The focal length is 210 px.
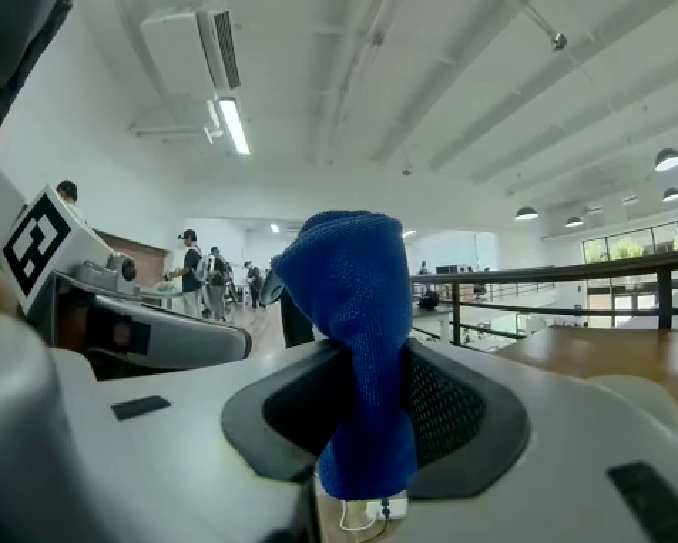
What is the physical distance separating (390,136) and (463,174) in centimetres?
251.8

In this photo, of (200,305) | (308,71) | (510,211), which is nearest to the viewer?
(308,71)

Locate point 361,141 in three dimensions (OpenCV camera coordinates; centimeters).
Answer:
(36.5, -248.1, 366.6)

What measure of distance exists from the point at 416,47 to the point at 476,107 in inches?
66.39

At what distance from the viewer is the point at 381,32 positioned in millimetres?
1317

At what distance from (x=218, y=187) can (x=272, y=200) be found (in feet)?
3.792

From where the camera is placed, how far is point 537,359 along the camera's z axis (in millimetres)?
505

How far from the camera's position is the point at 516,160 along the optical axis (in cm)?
340.0

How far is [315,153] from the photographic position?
3.909 metres

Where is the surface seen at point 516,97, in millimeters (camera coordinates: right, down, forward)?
(2770, -2713, 2015)

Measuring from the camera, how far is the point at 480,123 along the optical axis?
284.8 cm

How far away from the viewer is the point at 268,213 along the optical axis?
4.242 m

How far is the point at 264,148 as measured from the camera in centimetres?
370.2

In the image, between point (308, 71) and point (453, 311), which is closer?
point (453, 311)

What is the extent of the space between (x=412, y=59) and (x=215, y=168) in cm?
406.5

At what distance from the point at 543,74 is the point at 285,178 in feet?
16.260

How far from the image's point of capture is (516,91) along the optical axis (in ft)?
6.356

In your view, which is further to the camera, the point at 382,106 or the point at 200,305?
the point at 200,305

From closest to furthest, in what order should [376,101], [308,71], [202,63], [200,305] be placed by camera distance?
1. [202,63]
2. [308,71]
3. [376,101]
4. [200,305]

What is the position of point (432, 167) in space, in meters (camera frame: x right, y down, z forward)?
(2.202, -2.468, 4.440)

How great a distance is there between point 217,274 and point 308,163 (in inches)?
119.07

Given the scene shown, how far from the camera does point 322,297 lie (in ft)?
0.318

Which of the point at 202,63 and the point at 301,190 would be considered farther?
the point at 301,190
